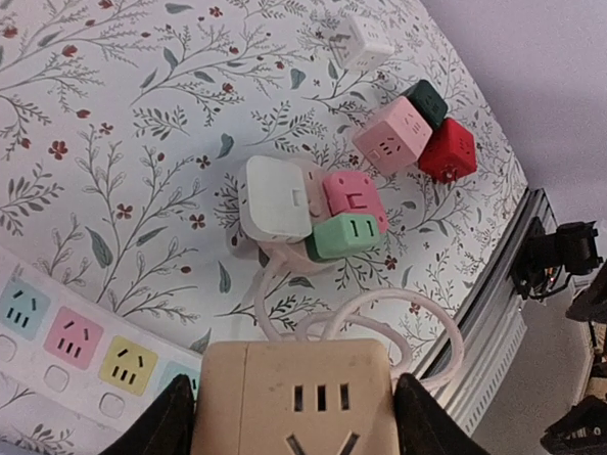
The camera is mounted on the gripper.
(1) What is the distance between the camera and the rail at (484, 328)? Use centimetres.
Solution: 45.1cm
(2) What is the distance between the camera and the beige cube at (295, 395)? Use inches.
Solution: 3.4in
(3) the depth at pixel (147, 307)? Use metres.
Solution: 0.247m
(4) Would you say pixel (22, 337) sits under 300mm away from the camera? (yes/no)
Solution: Yes
